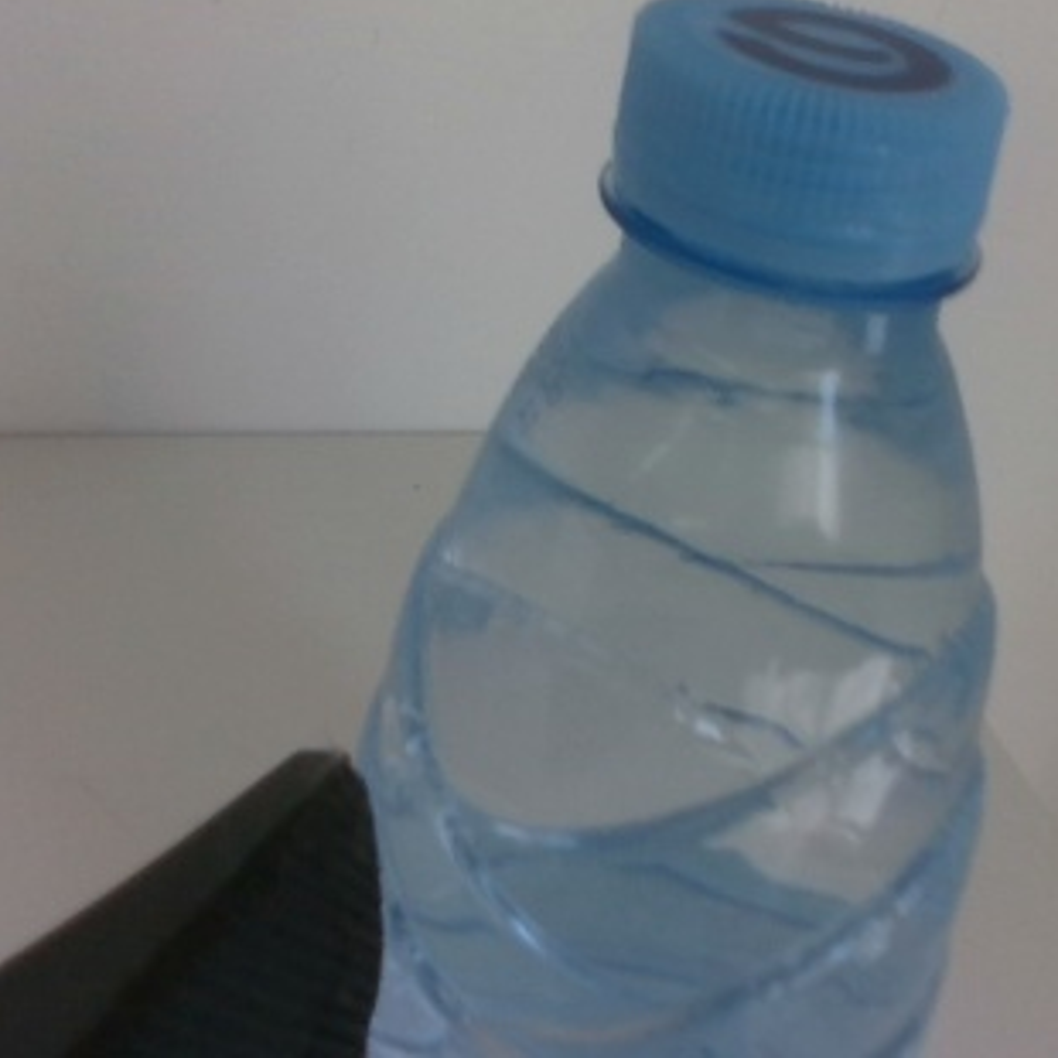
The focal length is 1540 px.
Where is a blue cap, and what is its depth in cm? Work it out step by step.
Position in the image: (810, 121)
Edge pixels: (777, 283), (832, 8)
Size in pixels = sqrt((832 - 777)^2 + (283 - 8)^2) = 280 px
Physical size ≈ 6.6 cm
Depth = focal length * physical size / size in pixels = 1540 * 6.6 / 280 = 36.3 cm
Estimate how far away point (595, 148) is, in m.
0.345
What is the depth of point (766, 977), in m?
0.259
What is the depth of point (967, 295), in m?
0.392
